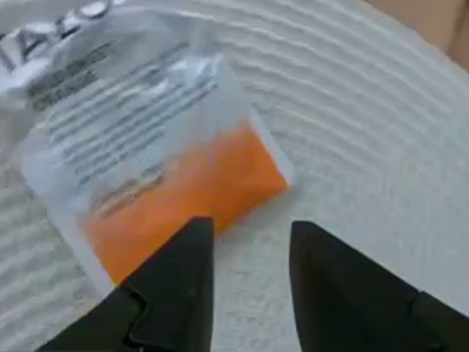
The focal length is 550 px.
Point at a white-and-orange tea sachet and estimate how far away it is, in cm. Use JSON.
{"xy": [142, 149], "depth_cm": 14.9}
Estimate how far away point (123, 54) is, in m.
0.151
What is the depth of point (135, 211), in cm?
14.6
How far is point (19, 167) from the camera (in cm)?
13.8
